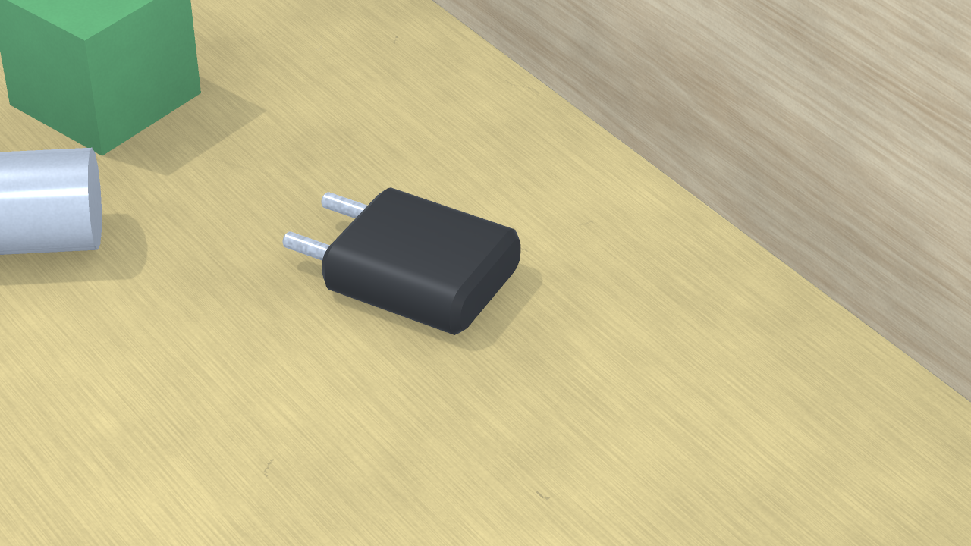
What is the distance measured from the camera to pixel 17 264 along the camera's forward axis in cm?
58.3

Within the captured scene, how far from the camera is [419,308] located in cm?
55.5

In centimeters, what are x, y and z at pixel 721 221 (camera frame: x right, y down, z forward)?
(6.4, -1.4, 59.4)

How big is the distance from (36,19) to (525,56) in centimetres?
16.5

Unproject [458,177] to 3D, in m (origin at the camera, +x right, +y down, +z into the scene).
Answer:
(-0.007, -0.026, 0.610)

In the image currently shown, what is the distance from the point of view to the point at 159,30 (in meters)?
0.616

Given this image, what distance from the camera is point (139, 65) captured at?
0.615 meters

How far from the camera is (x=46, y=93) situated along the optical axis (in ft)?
2.036

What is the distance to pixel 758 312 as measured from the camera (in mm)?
566

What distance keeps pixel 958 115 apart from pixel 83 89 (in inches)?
9.28

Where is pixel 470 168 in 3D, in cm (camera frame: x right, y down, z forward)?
(-0.4, -2.9, 61.3)

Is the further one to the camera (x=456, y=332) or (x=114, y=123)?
(x=114, y=123)

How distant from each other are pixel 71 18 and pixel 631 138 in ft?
0.565

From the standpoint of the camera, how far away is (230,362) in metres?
0.552

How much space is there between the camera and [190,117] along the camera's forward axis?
2.073 ft

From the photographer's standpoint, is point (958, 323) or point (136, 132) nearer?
point (958, 323)

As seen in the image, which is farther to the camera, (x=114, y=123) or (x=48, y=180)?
(x=114, y=123)

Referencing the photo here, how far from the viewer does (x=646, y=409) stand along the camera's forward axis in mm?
538

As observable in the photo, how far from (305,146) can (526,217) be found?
7.0cm

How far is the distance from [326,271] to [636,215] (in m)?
0.089
